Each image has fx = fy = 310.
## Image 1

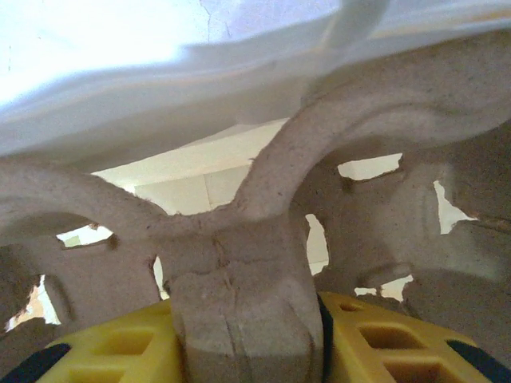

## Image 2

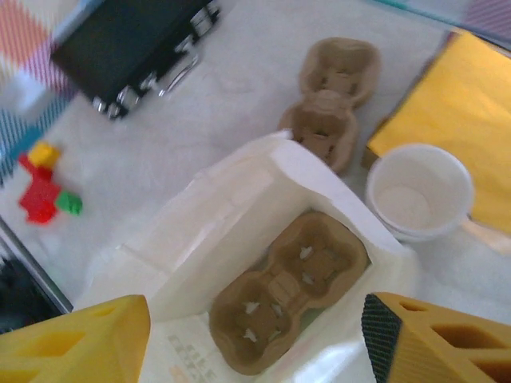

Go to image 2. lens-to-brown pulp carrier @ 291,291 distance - 375 millimeters
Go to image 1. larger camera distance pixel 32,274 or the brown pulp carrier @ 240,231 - Pixel 32,274
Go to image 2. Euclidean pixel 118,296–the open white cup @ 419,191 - 329 millimeters
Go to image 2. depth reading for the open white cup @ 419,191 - 361 millimeters
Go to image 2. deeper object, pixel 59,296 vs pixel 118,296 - Pixel 59,296
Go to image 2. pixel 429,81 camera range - 415 millimeters
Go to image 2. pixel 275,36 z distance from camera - 565 millimeters
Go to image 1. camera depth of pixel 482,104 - 65 millimeters
